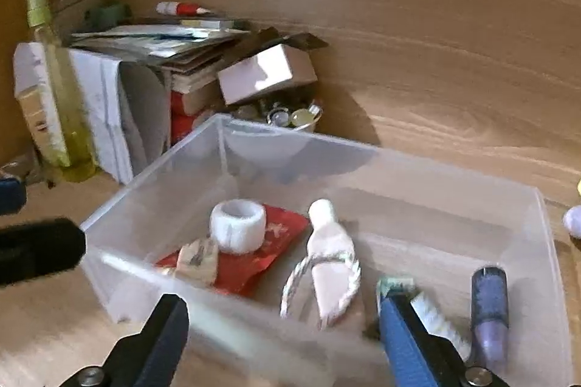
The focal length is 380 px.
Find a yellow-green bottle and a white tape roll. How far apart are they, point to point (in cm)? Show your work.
Yellow-green bottle: at (60, 92), depth ≈ 31.1 cm
White tape roll: at (239, 221), depth ≈ 24.8 cm
Difference in the image plane ≈ 22.6 cm
Depth difference = 31.1 − 24.8 = 6.3 cm
Straight-line distance = √(difference in the image plane² + depth difference²) = √(22.6² + 6.3²) = 23.5 cm
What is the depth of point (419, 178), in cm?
25.5
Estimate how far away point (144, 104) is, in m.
0.316
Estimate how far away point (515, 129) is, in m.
0.309
